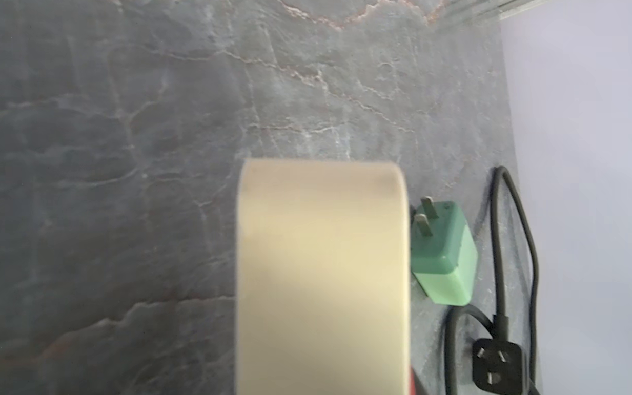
Out of the spot at pixel <83, 298> and the spot at pixel <538, 243>, closest to the camera is the spot at pixel <83, 298>.
The picture puts the spot at pixel <527, 196> at a depth of 51.2 cm.
The z-distance from the camera to the spot at pixel <14, 136> is 7.5 cm.
The camera sees the spot at pixel <213, 363> at a depth of 10.5 cm.
Along the camera's viewing axis, the spot at pixel <552, 11> is 50.0 cm out.
The actual distance between the spot at pixel <14, 136> and the spot at pixel <83, 298> is close to 3.7 cm.
The direct distance between the spot at pixel <552, 11> and the spot at pixel <538, 243> works out to 32.1 cm.
